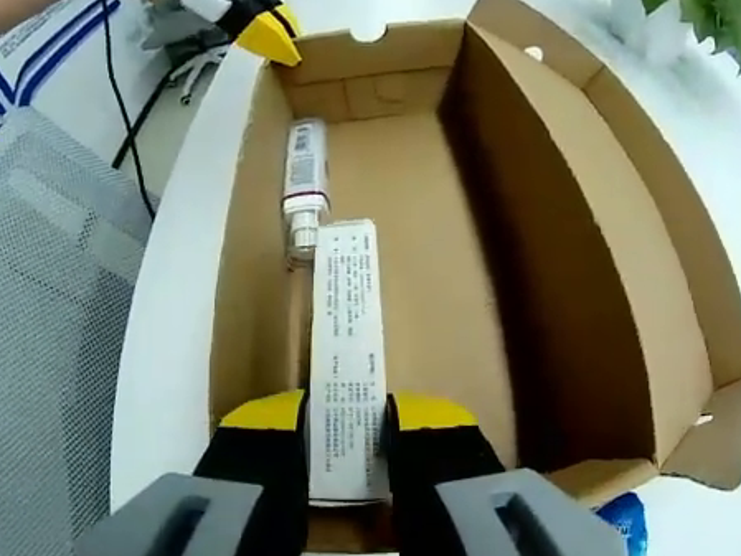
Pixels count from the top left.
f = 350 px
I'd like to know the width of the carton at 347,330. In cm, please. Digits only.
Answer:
2.7
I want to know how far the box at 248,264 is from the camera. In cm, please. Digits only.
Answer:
15.8
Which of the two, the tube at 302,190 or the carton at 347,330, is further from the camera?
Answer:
tube
